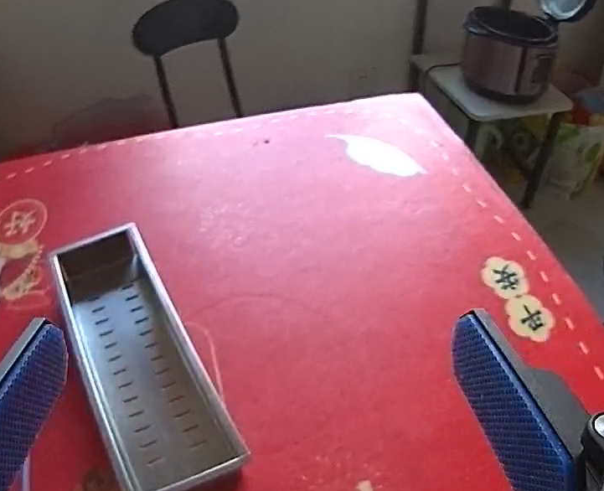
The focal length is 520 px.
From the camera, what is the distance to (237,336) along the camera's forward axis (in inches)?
18.88

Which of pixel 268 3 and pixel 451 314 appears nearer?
pixel 451 314

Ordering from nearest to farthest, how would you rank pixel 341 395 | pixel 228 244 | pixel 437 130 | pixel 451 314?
pixel 341 395 → pixel 451 314 → pixel 228 244 → pixel 437 130

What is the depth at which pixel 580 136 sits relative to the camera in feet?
5.14

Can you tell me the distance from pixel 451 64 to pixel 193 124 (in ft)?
2.71

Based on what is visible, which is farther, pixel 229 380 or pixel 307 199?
pixel 307 199

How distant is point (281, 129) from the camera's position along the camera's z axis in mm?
715

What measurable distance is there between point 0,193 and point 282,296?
41.8 cm

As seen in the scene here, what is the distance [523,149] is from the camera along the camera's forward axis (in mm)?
1666

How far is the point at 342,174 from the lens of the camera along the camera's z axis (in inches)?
25.50

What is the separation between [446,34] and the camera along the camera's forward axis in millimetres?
1546

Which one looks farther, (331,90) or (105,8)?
(331,90)

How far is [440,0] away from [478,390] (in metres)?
1.60

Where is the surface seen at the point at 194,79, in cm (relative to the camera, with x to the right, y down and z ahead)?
(-30.1, -46.9, 139.0)

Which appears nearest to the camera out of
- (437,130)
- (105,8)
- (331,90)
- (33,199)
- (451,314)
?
(451,314)

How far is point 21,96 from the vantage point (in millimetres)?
1256

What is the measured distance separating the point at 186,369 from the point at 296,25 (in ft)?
3.90

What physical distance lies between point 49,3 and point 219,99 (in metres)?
0.56

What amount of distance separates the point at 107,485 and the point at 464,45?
1.38 metres

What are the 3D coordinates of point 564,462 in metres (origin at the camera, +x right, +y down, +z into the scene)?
(0.045, 0.037, 0.074)

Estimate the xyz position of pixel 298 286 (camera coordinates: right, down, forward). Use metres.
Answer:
(-0.003, 0.042, 0.523)

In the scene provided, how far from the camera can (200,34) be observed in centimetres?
106.8

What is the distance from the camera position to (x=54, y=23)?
115.5 cm
